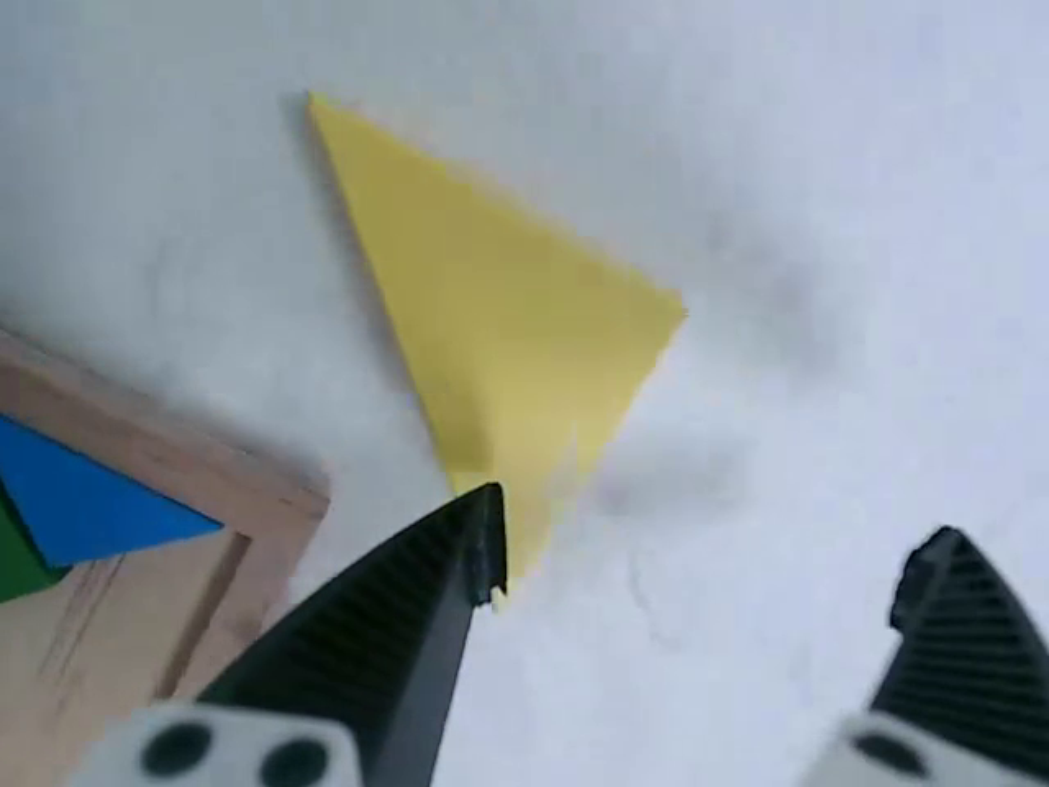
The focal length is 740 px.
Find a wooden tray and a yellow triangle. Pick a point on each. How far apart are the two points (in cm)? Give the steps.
Wooden tray: pixel (166, 445), depth ≈ 12.9 cm
Yellow triangle: pixel (494, 328), depth ≈ 13.2 cm
Offset across the image ≈ 6.0 cm
Depth offset = 13.2 - 12.9 = 0.3 cm
Straight-line distance = √(offset across the image² + depth offset²) = √(6.0² + 0.3²) = 6.0 cm
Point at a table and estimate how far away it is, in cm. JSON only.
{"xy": [853, 197], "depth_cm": 12.7}
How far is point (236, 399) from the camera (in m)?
0.13
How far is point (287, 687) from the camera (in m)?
0.08
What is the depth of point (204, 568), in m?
0.14
